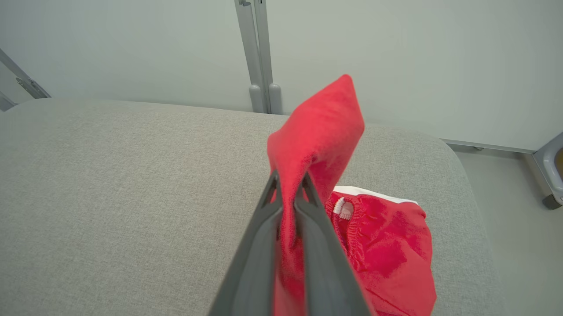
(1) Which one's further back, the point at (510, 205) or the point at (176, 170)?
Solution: The point at (510, 205).
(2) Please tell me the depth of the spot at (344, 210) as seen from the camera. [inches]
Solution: 10.1 inches.
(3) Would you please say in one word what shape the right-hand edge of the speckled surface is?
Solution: Curved
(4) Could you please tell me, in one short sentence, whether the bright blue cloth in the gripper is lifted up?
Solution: The cloth in the gripper is red rather than blue, and part of it is lifted up.
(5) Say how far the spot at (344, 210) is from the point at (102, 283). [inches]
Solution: 11.7 inches.
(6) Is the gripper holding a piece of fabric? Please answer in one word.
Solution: Yes
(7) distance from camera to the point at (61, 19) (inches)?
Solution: 21.3 inches.
